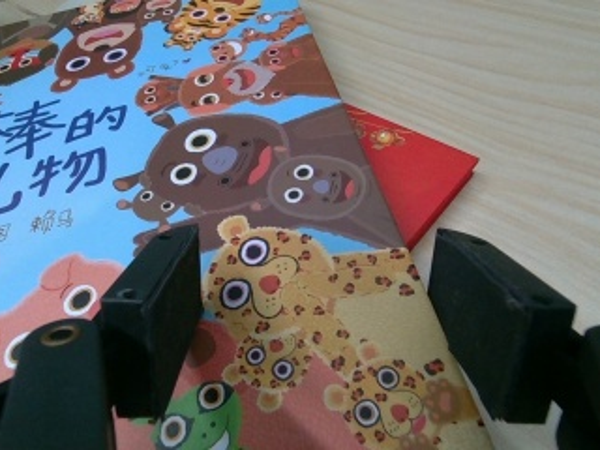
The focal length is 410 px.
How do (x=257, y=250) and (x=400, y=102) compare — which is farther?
(x=400, y=102)

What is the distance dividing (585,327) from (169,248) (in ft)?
0.388

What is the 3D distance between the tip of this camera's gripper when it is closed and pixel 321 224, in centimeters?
0.9

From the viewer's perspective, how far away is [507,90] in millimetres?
183

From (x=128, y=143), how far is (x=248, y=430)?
10.9 centimetres

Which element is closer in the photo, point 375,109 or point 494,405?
point 494,405

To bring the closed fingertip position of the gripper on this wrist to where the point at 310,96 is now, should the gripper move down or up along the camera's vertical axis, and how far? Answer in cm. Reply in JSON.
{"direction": "up", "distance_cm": 5.4}

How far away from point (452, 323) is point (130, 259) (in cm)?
8.7

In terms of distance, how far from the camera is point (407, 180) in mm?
146

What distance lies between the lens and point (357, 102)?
0.626 ft

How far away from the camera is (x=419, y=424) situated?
85 mm

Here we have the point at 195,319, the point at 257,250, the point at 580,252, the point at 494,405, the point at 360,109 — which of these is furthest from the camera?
the point at 360,109

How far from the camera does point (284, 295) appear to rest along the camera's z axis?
0.344 ft

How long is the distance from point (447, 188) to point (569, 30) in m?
0.125

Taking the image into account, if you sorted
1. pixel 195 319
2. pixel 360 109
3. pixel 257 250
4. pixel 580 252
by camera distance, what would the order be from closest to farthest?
pixel 195 319
pixel 257 250
pixel 580 252
pixel 360 109

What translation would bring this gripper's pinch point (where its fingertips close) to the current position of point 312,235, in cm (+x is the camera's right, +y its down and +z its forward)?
(0.1, -0.4, 0.2)

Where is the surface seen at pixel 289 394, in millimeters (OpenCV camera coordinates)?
(-2, 38, 91)

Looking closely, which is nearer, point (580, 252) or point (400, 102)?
point (580, 252)

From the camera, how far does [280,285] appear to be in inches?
4.20

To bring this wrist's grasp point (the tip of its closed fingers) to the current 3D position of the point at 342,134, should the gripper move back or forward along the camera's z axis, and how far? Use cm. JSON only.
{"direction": "forward", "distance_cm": 2.4}

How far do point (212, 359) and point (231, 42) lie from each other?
0.141 m

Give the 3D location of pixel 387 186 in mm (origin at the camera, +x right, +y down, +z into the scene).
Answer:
(30, -14, 146)

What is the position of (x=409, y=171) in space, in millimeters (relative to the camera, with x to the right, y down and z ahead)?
(39, -19, 149)

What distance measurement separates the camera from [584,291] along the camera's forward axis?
0.128 m

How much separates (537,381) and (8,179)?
0.168m

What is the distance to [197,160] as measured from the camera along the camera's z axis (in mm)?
138

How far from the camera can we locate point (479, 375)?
74mm
